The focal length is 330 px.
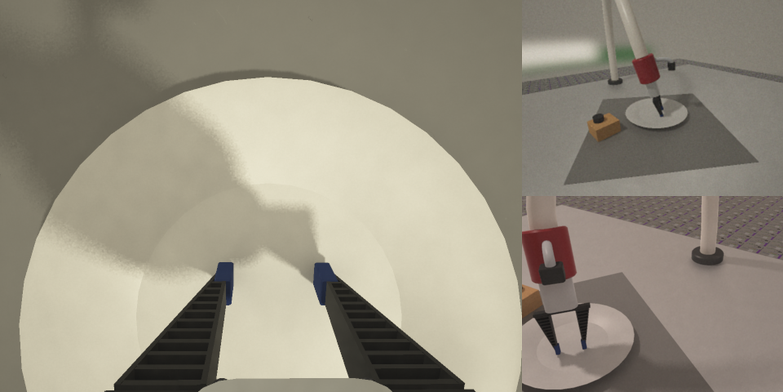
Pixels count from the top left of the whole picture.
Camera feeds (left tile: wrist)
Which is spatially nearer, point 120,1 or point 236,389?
point 236,389

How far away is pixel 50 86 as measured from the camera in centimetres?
16.9

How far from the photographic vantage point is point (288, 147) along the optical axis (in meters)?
0.156

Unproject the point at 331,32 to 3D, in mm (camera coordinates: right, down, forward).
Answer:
(36, -84, 168)

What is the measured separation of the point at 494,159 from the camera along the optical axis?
0.165 metres

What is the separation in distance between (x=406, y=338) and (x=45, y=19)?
0.724ft

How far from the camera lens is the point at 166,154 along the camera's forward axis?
0.154 m

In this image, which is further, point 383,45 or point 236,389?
point 383,45

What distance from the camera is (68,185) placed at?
150mm

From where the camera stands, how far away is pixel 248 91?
15.1cm

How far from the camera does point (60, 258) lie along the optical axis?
0.151 metres

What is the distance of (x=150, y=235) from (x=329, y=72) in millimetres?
122

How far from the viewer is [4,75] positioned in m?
0.170

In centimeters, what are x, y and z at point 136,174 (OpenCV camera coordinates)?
(-5.9, -1.0, 15.4)

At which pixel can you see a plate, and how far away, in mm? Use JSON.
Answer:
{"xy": [274, 219], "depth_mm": 161}

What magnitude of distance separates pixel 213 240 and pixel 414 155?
4.07 inches

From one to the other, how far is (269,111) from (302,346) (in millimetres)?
114
